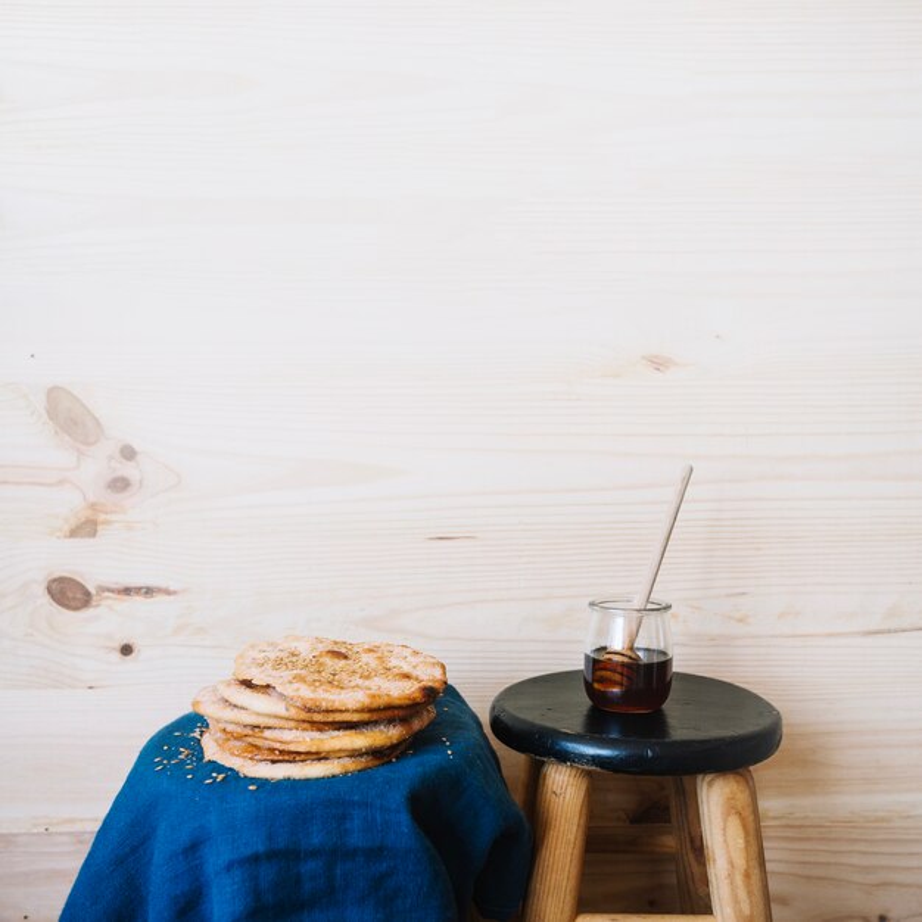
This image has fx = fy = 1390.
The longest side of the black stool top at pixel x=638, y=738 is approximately 9.9 inches.
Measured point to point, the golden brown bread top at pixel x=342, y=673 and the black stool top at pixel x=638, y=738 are 10.1 inches apart.
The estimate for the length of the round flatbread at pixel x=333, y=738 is 6.6 inches.
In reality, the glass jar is 3.0 inches wide.
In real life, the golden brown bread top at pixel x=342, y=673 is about 7.0 inches long.
